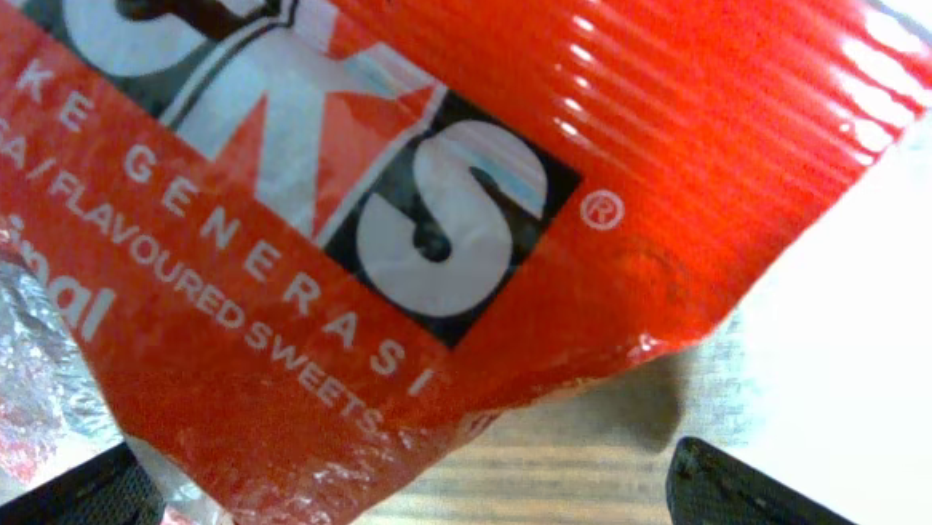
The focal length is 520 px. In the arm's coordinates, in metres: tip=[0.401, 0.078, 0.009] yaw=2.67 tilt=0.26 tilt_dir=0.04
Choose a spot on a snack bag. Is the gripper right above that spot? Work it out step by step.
Snack bag: pixel (277, 124)
Where the gripper would land: (435, 392)
Error right in the picture ≈ -0.023 m
Error up in the picture ≈ 0.058 m
Picture right, in the arm's axes = (cos(yaw), sin(yaw)) = (cos(2.67), sin(2.67)) = (-0.891, 0.454)
Picture up, in the arm's axes = (-sin(yaw), cos(yaw)) = (-0.454, -0.891)
Move = error right × picture right + error up × picture up = -0.023 × (-0.891, 0.454) + 0.058 × (-0.454, -0.891) = (-0.006, -0.062) m
Goal = tip + move = (0.401, 0.078) + (-0.006, -0.062) = (0.395, 0.016) m
Length of the move = √((-0.006)² + (-0.062)²) = 0.062 m
Lined up (within 0.02 m)? 0.062 ≥ 0.02, so no
